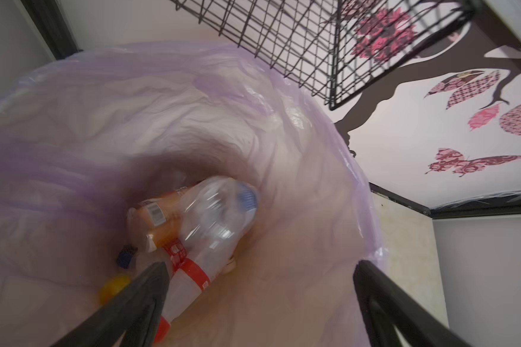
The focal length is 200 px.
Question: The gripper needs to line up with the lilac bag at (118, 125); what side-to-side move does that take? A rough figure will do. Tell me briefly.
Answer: About 12 cm to the left, I think.

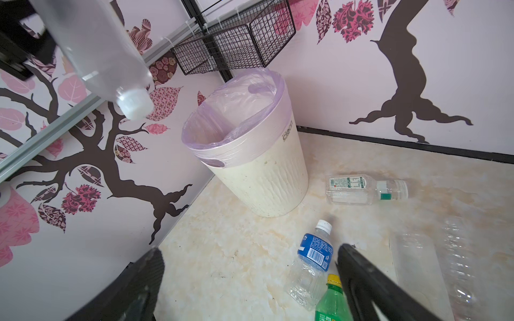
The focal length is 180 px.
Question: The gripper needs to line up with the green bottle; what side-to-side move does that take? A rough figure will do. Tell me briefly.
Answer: About 14 cm to the right, I think.

